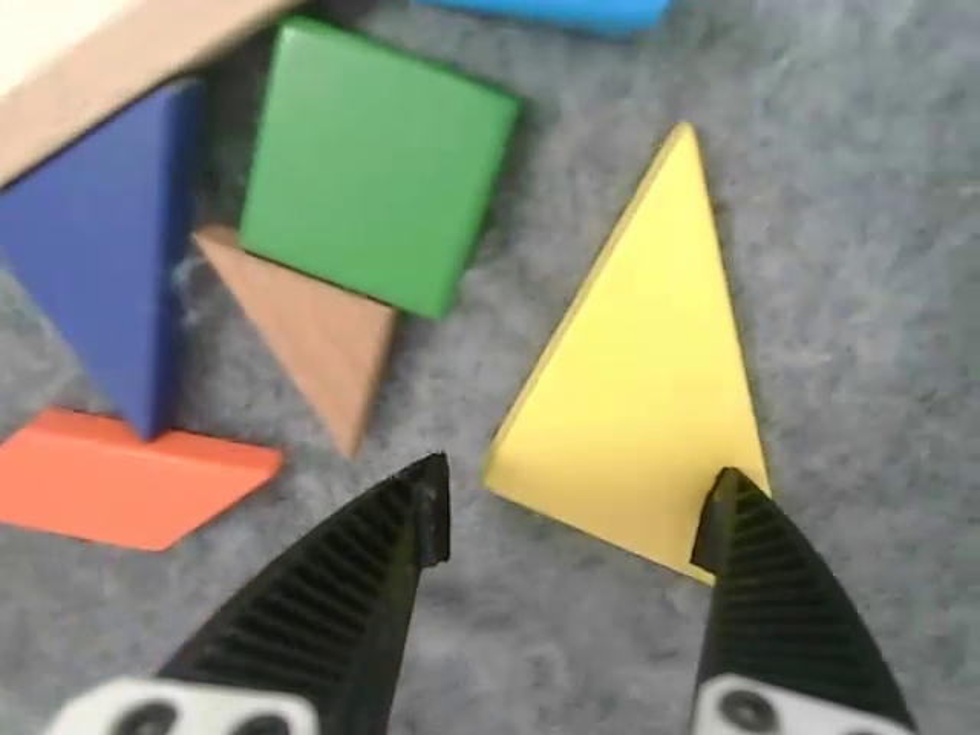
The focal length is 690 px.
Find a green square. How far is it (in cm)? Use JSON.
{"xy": [375, 161], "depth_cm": 10.7}
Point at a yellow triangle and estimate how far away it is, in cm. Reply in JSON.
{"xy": [643, 369], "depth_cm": 12.7}
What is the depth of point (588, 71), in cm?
10.7
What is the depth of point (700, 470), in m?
0.138
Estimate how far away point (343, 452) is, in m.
0.141
